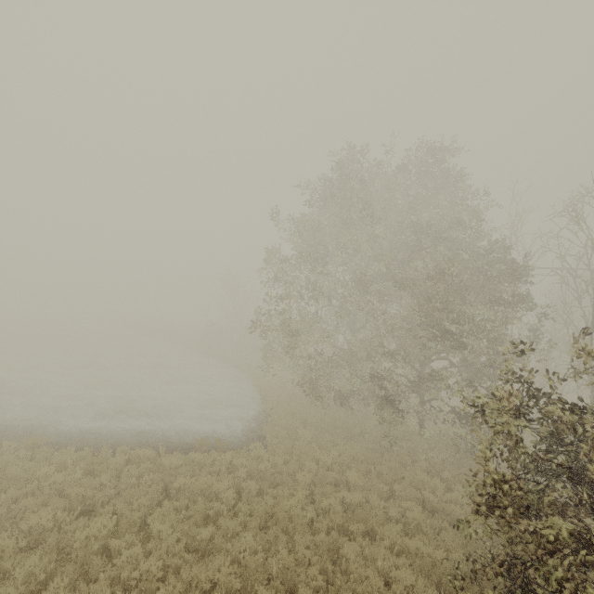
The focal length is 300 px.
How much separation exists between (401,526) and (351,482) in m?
2.24

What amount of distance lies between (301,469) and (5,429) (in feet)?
37.5

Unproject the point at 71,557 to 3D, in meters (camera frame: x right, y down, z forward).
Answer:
(-4.75, 5.50, 6.27)

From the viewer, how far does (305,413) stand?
17.4 metres

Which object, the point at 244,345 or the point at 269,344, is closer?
the point at 269,344

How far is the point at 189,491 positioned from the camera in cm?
831

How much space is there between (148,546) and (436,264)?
14075 millimetres

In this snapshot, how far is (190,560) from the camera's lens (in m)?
6.49

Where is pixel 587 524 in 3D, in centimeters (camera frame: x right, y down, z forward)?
(461, 362, 472)

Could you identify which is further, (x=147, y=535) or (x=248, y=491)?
(x=248, y=491)

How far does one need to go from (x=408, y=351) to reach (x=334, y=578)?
12.6 meters

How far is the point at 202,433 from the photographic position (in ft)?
44.4

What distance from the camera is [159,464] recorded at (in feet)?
33.8

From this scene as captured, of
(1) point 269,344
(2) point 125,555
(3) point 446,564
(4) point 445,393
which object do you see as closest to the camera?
(2) point 125,555

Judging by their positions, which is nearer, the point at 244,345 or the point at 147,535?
the point at 147,535

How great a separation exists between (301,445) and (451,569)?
20.3ft

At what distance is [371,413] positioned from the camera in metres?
19.0

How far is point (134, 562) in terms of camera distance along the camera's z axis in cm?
599

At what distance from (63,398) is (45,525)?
11399 mm

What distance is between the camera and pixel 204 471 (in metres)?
9.63

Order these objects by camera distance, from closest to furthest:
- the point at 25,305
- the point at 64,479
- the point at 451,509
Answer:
the point at 64,479 < the point at 451,509 < the point at 25,305

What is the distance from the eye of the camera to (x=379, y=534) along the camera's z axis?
798cm

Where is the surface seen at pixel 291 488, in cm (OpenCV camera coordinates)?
(-16, 606, 939)
